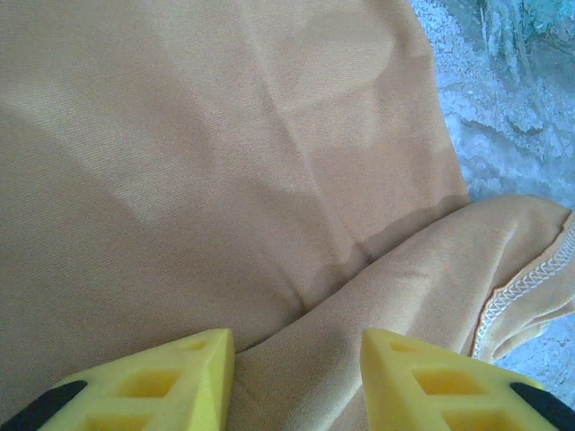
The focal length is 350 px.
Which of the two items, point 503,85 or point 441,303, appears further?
point 503,85

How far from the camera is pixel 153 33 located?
9.2cm

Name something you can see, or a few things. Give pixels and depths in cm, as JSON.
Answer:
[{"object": "shirt", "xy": [377, 287], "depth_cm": 10.9}]

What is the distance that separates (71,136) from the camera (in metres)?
0.081

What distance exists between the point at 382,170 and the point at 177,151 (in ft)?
0.247

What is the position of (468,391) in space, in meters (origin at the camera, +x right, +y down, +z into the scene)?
(0.034, 0.033, 0.066)

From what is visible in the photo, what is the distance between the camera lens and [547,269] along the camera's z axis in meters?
0.148

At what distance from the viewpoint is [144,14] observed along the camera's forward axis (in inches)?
3.59

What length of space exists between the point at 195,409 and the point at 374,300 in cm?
6.1

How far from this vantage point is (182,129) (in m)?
0.095

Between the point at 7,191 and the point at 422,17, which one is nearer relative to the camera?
the point at 7,191

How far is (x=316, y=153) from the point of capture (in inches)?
4.61

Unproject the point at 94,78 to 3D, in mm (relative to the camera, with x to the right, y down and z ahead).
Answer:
(-48, -33, 84)

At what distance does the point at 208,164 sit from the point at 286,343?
5.4 cm

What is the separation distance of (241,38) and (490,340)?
0.148 m

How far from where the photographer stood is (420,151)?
145 mm

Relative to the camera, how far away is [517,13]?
19.6 cm
